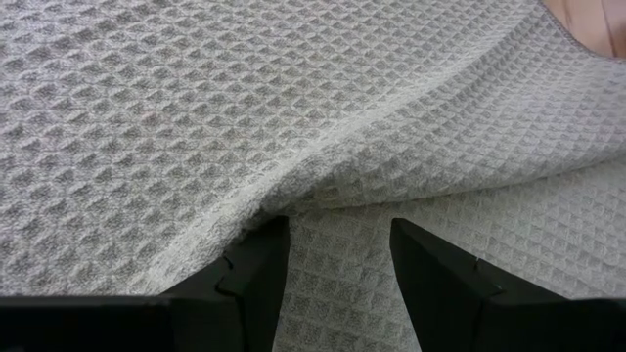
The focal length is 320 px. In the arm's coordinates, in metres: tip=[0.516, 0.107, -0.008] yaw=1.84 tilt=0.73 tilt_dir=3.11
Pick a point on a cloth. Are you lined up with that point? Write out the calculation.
Cloth: pixel (205, 115)
Going straight down, the gripper lands at: (337, 237)
Error right in the image: about -0.050 m
Error up in the image: about 0.041 m
Image right, in the arm's axes = (cos(yaw), sin(yaw)) = (cos(1.84), sin(1.84)) = (-0.266, 0.964)
Image up, in the arm's axes = (-sin(yaw), cos(yaw)) = (-0.964, -0.266)
Move = error right * image right + error up * image up = -0.050 * (-0.266, 0.964) + 0.041 * (-0.964, -0.266) = (-0.026, -0.059) m
Goal = tip + move = (0.516, 0.107) + (-0.026, -0.059) = (0.490, 0.048) m
Length of the move = sqrt((-0.026)^2 + (-0.059)^2) = 0.064 m
Lined up (within 0.02 m)? 0.064 >= 0.02, so no
